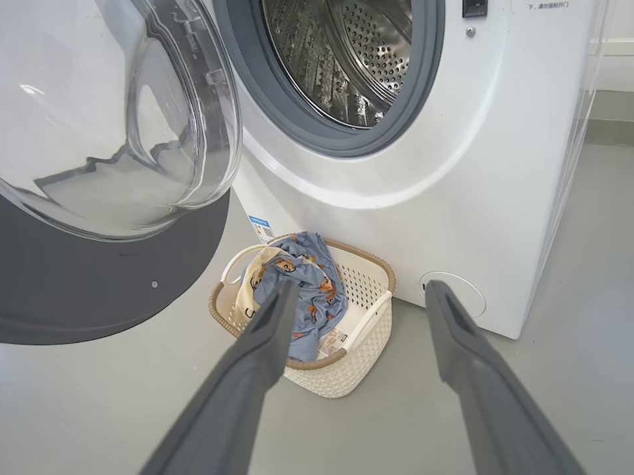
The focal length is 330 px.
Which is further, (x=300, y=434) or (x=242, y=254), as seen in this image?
(x=242, y=254)

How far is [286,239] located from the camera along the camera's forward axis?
1.967 ft

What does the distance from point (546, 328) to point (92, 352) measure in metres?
0.894

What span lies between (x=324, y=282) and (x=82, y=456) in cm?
48.9

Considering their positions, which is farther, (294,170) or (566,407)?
(294,170)

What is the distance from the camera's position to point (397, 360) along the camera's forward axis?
1.718 ft

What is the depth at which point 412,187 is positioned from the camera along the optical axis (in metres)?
0.423

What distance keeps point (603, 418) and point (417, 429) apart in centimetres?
24.0

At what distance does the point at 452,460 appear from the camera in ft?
1.294

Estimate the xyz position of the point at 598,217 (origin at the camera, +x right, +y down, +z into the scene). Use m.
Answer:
(0.610, -0.044, 0.637)

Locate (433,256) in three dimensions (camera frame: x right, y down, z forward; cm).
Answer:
(17.2, 2.8, 46.5)

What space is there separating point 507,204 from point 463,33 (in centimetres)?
18.1

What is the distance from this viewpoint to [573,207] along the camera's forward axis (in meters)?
0.675

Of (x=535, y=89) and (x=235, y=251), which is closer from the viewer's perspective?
(x=535, y=89)

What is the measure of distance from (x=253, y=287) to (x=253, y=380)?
1.657 feet

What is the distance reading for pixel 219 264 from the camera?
855mm

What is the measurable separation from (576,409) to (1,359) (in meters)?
1.168

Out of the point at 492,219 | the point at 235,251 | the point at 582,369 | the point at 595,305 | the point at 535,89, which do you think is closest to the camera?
the point at 535,89

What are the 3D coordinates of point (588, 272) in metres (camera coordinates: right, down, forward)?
(0.499, 0.064, 0.543)

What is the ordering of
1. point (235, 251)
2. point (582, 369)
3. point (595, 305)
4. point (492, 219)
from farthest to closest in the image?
point (235, 251)
point (595, 305)
point (582, 369)
point (492, 219)

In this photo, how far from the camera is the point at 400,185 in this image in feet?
1.444

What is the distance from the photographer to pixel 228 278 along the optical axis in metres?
0.589

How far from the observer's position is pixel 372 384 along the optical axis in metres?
0.506
